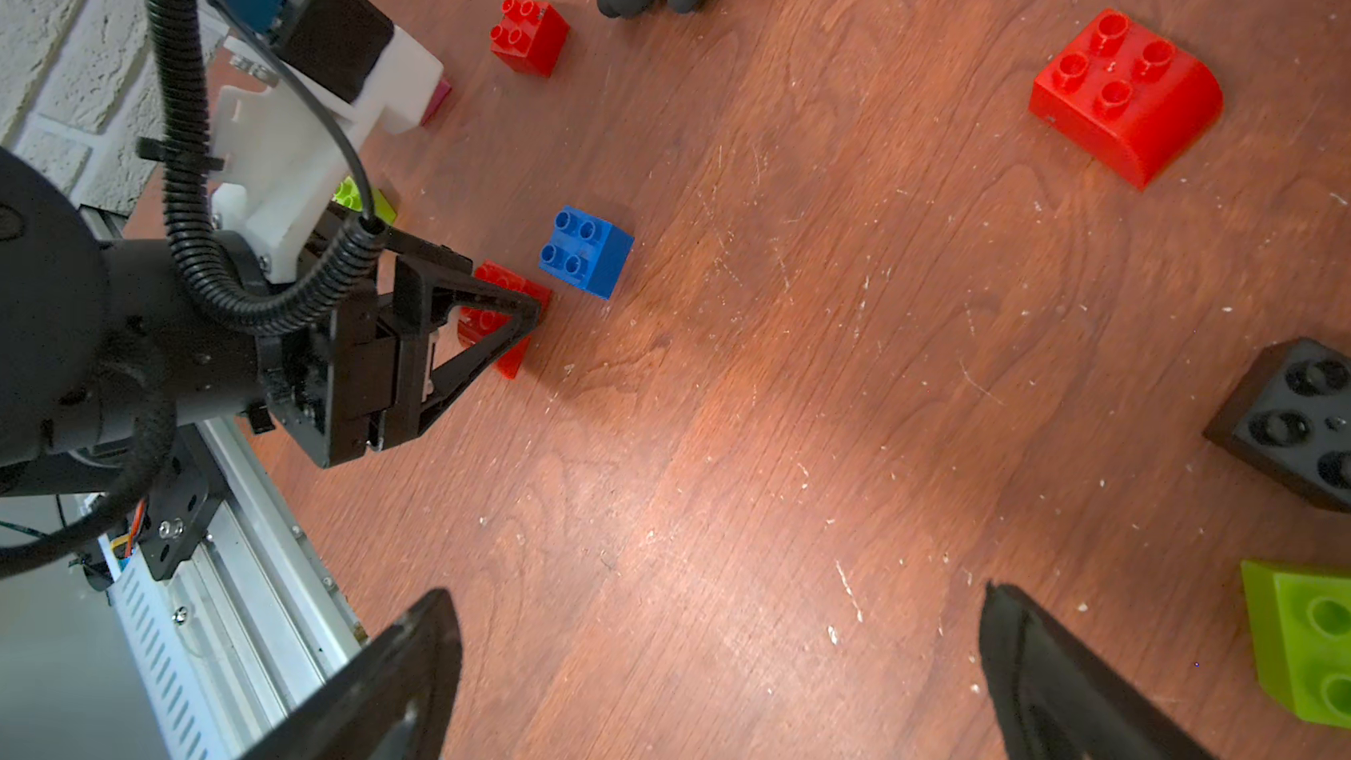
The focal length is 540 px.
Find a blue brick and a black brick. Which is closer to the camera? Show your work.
Blue brick: pixel (586, 250), depth: about 24.8 cm
Black brick: pixel (1329, 424), depth: about 14.0 cm
Comparison: 14.0 < 24.8
Answer: black brick
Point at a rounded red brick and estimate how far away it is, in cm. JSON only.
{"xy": [1125, 90], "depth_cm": 17.3}
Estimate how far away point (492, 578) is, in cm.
25.6
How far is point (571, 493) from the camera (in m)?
0.25
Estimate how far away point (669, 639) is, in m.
0.22
